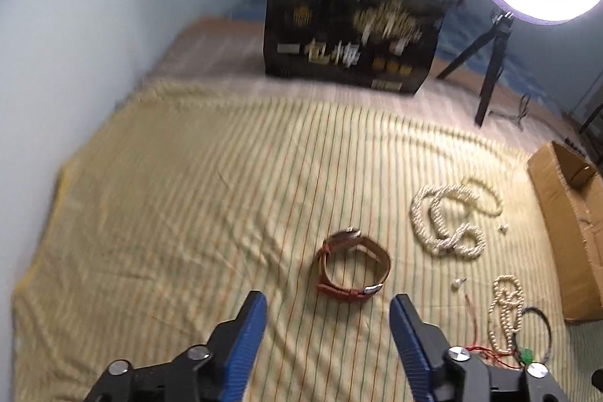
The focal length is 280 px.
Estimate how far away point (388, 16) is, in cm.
28.6
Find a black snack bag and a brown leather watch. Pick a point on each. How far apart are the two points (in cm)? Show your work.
Black snack bag: pixel (325, 31), depth ≈ 30.4 cm
Brown leather watch: pixel (348, 238), depth ≈ 22.7 cm
Offset across the image ≈ 26.3 cm
Depth offset = 30.4 - 22.7 = 7.7 cm
Total distance = sqrt(offset across the image^2 + depth offset^2) = sqrt(26.3^2 + 7.7^2) = 27.4 cm
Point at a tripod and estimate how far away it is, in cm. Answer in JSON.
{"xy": [501, 29], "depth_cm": 28.9}
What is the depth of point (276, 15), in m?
0.28
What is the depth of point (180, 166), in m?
0.25
